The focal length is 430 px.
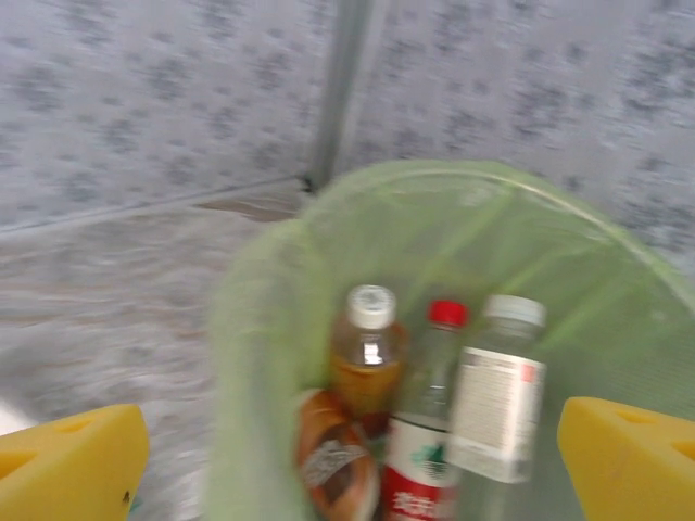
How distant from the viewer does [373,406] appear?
0.360 metres

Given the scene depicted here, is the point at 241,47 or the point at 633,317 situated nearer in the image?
the point at 633,317

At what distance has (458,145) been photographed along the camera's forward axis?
1.298 ft

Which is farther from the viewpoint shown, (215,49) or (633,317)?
(215,49)

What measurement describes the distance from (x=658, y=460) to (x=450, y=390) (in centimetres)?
28.5

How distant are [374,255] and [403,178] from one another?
0.225 ft

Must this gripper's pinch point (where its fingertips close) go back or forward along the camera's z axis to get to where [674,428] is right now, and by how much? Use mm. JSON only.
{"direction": "back", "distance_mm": 20}

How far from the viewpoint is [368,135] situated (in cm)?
53.1

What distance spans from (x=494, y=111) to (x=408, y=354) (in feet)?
0.704

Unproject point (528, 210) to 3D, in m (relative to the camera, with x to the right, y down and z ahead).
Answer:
(0.119, -0.034, 0.279)

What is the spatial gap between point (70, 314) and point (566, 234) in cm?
47.6

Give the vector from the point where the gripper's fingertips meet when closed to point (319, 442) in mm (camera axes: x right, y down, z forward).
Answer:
(-24, 107, 238)

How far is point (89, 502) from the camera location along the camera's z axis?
0.075 meters

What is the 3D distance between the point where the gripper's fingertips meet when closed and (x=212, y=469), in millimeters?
95

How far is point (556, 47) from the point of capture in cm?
28.7

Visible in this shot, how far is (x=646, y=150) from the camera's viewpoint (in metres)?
0.253

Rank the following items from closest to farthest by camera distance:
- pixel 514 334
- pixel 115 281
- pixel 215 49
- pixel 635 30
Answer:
pixel 635 30 < pixel 514 334 < pixel 215 49 < pixel 115 281

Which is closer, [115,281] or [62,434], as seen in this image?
[62,434]

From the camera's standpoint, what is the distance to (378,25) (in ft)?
1.478

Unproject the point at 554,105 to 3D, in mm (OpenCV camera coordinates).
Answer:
(146, -111, 300)

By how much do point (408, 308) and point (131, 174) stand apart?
1.254 ft

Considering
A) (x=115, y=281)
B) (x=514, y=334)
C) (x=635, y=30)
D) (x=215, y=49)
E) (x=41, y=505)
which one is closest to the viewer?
(x=41, y=505)

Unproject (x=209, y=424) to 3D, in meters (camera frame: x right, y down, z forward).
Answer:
(-0.137, 0.161, 0.413)

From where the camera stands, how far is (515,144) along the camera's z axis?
33.9 cm

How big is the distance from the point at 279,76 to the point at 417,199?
12.51 inches

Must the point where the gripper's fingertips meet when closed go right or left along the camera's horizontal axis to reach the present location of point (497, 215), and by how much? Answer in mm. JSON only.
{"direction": "right", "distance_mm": 100}

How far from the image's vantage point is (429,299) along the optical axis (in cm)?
36.3
